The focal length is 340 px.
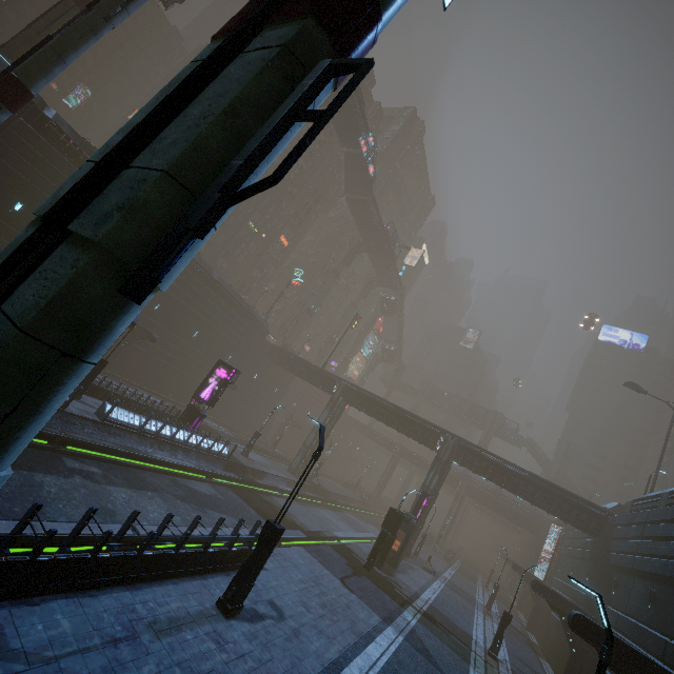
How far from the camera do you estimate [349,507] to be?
46.2m

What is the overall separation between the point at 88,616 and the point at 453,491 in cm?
8528

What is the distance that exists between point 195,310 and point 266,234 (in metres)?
23.5

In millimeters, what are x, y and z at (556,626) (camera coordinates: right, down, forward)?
(18254, 24032, 28016)

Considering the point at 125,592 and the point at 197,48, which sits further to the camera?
the point at 197,48

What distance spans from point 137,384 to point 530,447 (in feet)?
245

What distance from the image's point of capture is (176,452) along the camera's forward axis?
71.0 feet

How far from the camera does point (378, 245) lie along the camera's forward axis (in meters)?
60.3

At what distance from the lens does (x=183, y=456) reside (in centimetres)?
2212

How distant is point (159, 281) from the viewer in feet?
9.84

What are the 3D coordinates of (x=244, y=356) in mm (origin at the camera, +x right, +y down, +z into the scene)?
(-12023, 2542, 43969)

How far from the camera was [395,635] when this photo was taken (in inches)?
569

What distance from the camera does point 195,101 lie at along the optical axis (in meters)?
3.80

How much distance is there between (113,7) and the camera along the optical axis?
45.1ft

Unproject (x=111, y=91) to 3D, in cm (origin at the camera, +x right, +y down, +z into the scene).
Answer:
(-4634, -5044, 6912)

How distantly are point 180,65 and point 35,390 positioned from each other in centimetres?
9187

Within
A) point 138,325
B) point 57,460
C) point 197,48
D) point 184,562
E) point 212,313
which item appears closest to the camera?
point 184,562

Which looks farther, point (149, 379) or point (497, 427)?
point (497, 427)

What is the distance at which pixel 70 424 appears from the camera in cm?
1602

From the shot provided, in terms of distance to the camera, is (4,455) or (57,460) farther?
(57,460)

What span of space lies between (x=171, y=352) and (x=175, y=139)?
35819 millimetres

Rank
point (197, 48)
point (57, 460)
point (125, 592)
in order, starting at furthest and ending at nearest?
point (197, 48)
point (57, 460)
point (125, 592)

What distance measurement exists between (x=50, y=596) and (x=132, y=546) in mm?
4920
